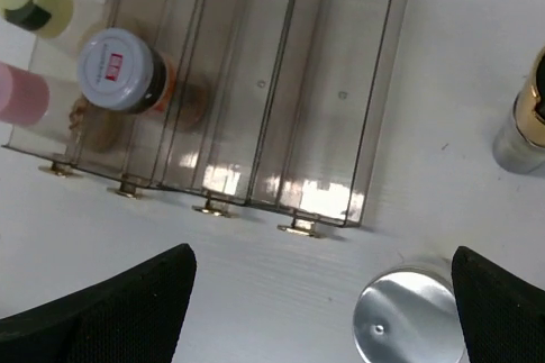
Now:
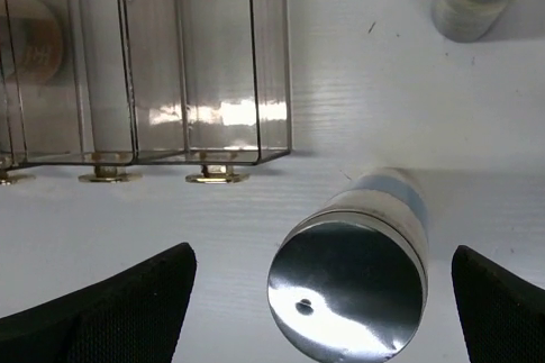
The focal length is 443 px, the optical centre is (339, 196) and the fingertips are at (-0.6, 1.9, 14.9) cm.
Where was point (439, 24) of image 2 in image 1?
[498, 156]
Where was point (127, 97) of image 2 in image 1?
[254, 156]
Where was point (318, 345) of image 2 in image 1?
[381, 361]
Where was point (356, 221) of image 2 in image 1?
[422, 277]
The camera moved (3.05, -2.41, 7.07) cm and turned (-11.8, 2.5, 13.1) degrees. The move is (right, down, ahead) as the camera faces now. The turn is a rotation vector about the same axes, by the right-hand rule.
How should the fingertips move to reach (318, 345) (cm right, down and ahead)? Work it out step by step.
Match in image 1: (381, 361)
Lens distortion: small
Without the rotation = (381, 361) rotated by (11.8, -2.5, -13.1) degrees = (384, 253)
Shift in y = 253 − 345 = -92 px
Pixels from centre = 253 − 196 = 57 px
Depth = (focal length × move down − pixels from centre × move ahead) / shift = (443 × (-2.41) − 57 × 7.07) / (-92) = (-1067.63 − 402.99) / (-92) = -1470.62 / (-92) = 16.0 cm
Right of the camera = (x − centre x) × depth / focal length = (318 − 339) × 16.0 / 443 = -0.8 cm
Down from the camera = (y − centre y) × depth / focal length = (345 − 196) × 16.0 / 443 = 5.4 cm
From the fingertips = (right, down, depth) − fingertips = (-0.8, 5.4, 16.0) − (-0.6, 1.9, 14.9) = (-0.2, 3.5, 1.1) cm
Between the fingers? no
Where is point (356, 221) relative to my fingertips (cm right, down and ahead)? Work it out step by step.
Match in image 1: (422, 277)
Lens distortion: small
Without the rotation = (422, 277) rotated by (11.8, -2.5, -13.1) degrees = (407, 167)
Shift in y = 167 − 221 = -54 px
Pixels from centre = 167 − 196 = -29 px
Depth = (focal length × move down − pixels from centre × move ahead) / shift = (443 × (-2.41) − (-29) × 7.07) / (-54) = (-1067.63 − (-205.03)) / (-54) = -862.6 / (-54) = 16.0 cm
Right of the camera = (x − centre x) × depth / focal length = (356 − 339) × 16.0 / 443 = 0.6 cm
Down from the camera = (y − centre y) × depth / focal length = (221 − 196) × 16.0 / 443 = 0.9 cm
From the fingertips = (right, down, depth) − fingertips = (0.6, 0.9, 16.0) − (-0.6, 1.9, 14.9) = (1.2, -1.0, 1.1) cm
Between the fingers? maybe
